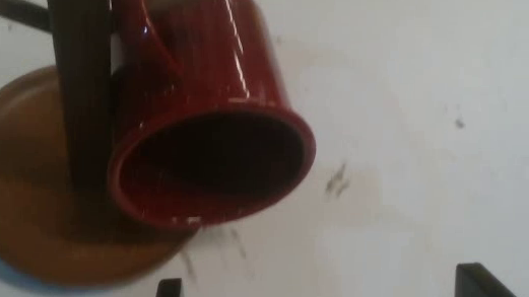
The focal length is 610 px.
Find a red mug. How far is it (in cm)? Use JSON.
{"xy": [214, 147], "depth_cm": 35.1}
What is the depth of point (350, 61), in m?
0.444
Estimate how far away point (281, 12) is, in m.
0.458
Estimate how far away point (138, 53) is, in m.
0.253
